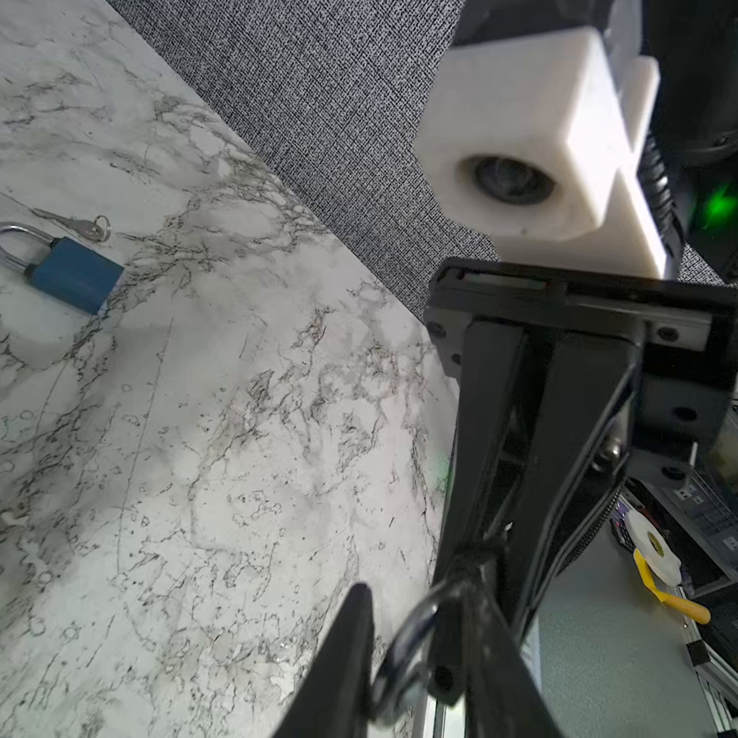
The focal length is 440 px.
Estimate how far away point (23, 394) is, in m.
0.240
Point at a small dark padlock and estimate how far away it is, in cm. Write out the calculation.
Pixel: (75, 274)
Edges: (38, 288), (63, 237)
Size in pixels = √((63 − 38)² + (288 − 237)²) = 57 px
Physical size ≈ 3.8 cm
Distance from the camera = focal length × physical size ÷ size in pixels = 440 × 3.8 ÷ 57 = 29.3 cm
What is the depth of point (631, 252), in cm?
12.3
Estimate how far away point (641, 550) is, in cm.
68.0
